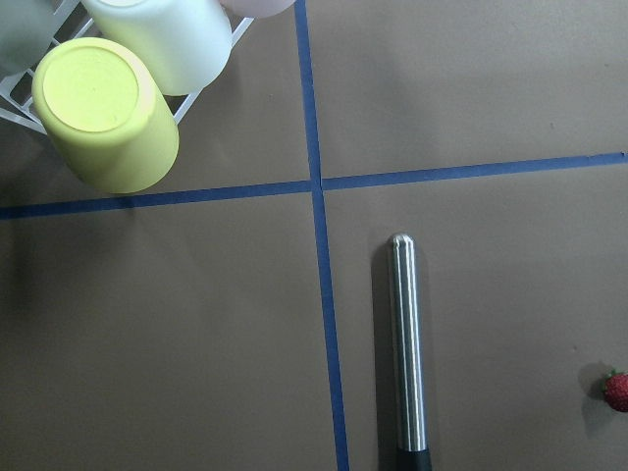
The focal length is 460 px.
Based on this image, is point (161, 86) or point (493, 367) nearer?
point (161, 86)

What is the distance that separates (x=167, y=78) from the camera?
0.916 ft

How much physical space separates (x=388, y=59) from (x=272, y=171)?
0.136 m

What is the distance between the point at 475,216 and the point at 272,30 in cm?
23.1

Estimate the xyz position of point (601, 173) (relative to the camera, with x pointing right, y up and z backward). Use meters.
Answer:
(0.244, 0.056, -0.388)

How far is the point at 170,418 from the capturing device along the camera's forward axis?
0.375 metres

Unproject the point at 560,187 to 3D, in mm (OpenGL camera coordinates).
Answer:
(209, 43, -387)

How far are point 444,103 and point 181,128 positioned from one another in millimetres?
222

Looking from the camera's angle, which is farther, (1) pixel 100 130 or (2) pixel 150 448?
(2) pixel 150 448

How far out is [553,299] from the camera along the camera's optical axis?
38.6cm

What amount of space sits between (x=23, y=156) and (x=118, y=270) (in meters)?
0.122

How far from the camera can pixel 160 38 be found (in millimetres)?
250

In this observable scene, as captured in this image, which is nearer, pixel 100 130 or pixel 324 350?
pixel 100 130

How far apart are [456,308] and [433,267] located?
40 mm

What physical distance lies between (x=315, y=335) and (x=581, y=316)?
22.6 centimetres

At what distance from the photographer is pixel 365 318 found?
381mm

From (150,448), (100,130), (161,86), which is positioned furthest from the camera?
(150,448)

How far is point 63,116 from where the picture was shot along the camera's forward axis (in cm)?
21.7

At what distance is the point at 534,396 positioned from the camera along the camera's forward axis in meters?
0.384

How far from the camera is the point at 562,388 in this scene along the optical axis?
385 millimetres

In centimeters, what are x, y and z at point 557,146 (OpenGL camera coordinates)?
(20.6, 7.8, -38.7)

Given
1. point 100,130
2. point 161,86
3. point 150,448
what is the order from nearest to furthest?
point 100,130
point 161,86
point 150,448

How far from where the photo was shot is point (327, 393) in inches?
14.93
